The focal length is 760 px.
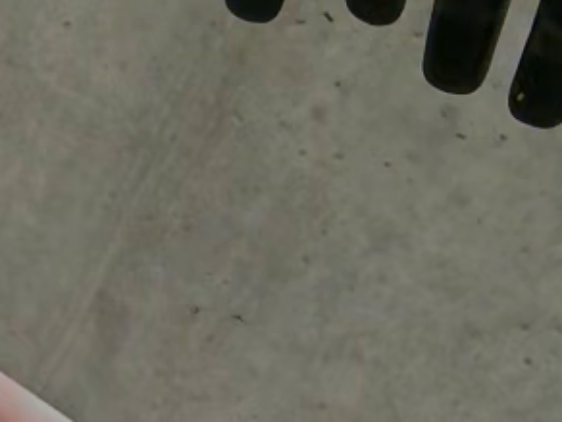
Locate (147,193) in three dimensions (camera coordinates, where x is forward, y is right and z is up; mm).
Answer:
(684, -121, 15)

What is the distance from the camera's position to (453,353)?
0.625 meters

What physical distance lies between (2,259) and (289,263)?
0.917ft

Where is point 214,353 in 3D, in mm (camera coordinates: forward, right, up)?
(666, -59, -127)

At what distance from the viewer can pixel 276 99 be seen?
66.4cm

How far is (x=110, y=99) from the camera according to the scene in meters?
0.694

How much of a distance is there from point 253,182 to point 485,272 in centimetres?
20.8

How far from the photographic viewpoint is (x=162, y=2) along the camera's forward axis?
688 millimetres

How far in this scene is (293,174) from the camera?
65.8 cm

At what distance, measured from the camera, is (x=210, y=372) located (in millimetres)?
665

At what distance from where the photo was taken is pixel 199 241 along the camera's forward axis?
673 millimetres

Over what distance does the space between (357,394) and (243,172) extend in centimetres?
21.4

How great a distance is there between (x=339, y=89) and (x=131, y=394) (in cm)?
32.7

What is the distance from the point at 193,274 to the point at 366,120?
0.653 feet

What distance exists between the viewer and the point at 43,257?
702 millimetres

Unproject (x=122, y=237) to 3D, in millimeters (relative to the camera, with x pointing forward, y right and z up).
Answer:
(687, -145, -25)

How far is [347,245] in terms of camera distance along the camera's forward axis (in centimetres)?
64.7

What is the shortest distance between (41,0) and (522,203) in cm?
46.3
